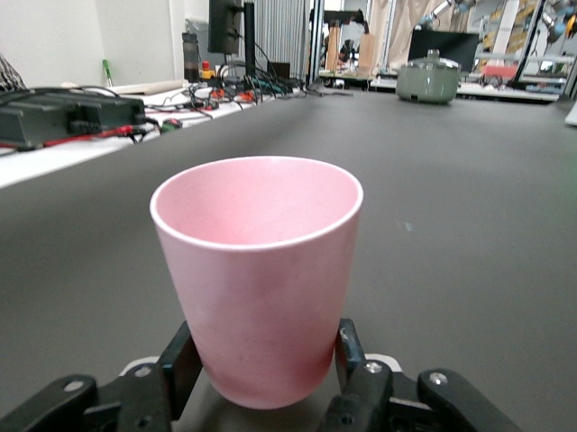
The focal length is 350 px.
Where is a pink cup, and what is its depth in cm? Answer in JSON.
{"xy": [257, 231], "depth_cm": 14.5}
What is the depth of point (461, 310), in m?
0.228
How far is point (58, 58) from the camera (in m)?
2.259
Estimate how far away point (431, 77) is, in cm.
134.9
